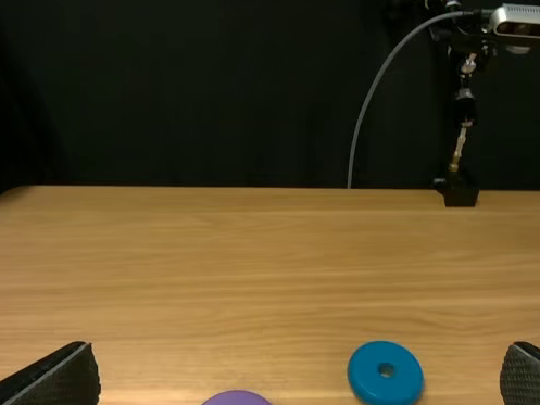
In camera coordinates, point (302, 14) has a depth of 61 centimetres.
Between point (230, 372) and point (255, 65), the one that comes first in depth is point (230, 372).
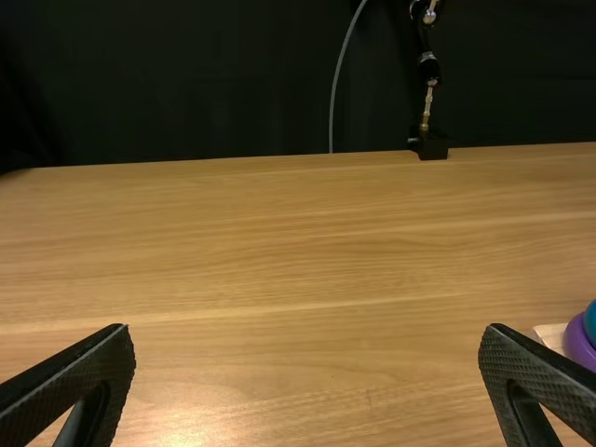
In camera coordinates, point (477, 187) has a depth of 50 centimetres.
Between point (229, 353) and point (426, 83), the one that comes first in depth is point (229, 353).
